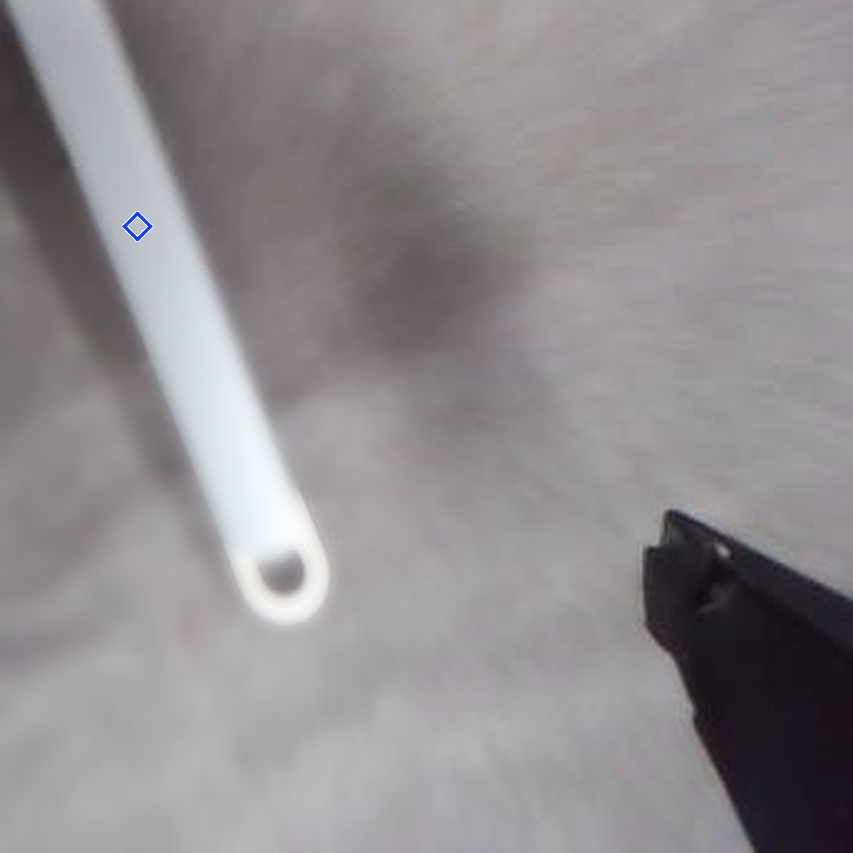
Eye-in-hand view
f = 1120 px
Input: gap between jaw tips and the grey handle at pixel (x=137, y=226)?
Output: 0.131 meters from the fingertips.
